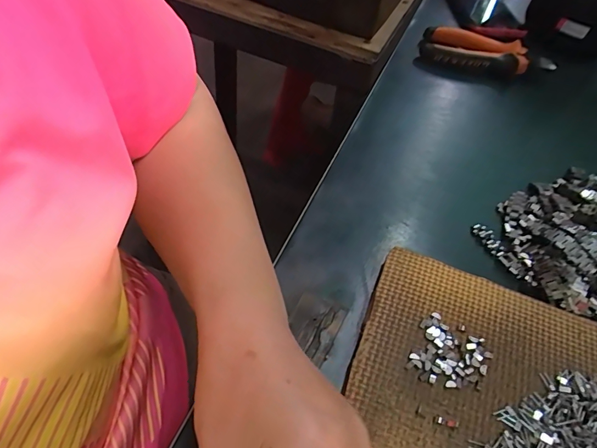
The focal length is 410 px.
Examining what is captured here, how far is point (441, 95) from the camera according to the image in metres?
0.447

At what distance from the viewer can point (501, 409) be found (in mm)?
244

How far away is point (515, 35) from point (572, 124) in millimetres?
129

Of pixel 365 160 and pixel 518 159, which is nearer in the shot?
pixel 365 160

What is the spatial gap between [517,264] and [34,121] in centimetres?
31.6

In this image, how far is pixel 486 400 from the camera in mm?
247

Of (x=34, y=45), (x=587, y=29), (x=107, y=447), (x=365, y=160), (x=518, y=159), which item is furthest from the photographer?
(x=587, y=29)

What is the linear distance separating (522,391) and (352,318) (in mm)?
112

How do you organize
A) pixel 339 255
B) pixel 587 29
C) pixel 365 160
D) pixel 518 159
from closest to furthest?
pixel 339 255, pixel 365 160, pixel 518 159, pixel 587 29

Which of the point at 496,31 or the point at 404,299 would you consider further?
the point at 496,31

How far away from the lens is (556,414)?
24.2cm

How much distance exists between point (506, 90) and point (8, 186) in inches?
19.41

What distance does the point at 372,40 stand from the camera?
0.523 m

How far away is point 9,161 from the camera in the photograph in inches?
5.82

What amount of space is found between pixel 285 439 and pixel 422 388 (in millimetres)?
127

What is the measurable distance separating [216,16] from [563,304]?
0.521 meters

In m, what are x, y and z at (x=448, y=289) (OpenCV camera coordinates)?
(0.107, 0.047, 0.293)

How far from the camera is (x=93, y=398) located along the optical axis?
19.6 centimetres

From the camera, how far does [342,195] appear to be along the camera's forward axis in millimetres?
348

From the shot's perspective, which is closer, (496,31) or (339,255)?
(339,255)

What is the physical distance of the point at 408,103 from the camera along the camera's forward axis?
431mm

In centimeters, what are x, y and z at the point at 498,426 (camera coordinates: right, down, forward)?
(11.6, 11.8, 23.8)

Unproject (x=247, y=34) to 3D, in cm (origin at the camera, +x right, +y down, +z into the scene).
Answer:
(-6.7, -25.1, 55.5)
